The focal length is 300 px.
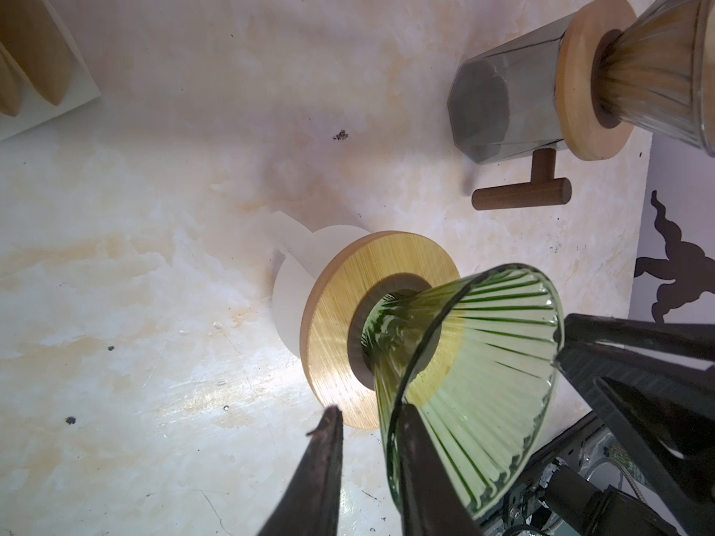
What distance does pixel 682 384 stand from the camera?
0.10 meters

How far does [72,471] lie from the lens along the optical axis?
0.19 meters

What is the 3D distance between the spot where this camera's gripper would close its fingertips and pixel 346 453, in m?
0.22

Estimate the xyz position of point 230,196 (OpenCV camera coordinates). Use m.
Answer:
(-0.084, -0.045, 0.200)

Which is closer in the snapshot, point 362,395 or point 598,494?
point 362,395

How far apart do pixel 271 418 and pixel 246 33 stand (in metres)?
0.26

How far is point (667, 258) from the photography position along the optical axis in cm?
53.3

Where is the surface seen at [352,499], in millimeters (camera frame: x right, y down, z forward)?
(-4, 207, 297)

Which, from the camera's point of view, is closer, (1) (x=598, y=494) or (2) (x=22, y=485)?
(2) (x=22, y=485)

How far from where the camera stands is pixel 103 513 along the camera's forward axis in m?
0.20

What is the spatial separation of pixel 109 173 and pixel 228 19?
11.1 cm

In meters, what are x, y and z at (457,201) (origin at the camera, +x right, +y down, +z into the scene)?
(0.101, -0.063, 0.294)

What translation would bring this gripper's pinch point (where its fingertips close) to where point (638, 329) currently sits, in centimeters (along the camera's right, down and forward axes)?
(11.8, -2.2, 2.9)

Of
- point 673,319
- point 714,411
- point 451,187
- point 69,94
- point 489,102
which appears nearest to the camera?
point 714,411

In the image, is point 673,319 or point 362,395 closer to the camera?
point 362,395

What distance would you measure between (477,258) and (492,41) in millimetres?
200

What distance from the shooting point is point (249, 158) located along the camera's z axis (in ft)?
0.66

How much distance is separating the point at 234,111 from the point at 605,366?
23.3 centimetres

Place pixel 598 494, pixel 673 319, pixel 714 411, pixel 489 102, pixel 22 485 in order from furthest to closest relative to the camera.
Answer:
pixel 673 319, pixel 598 494, pixel 489 102, pixel 22 485, pixel 714 411

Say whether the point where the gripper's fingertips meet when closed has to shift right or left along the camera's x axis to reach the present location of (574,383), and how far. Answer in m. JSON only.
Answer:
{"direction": "right", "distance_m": 0.092}

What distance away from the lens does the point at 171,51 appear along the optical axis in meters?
0.17

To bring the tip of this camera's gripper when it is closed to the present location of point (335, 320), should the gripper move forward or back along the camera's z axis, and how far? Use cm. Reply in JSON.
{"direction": "forward", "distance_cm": 4.5}

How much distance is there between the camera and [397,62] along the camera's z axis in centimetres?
23.7

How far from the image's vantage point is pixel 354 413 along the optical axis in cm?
15.6

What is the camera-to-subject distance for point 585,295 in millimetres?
450

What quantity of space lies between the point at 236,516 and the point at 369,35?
0.36m

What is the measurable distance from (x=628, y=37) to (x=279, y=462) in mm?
371
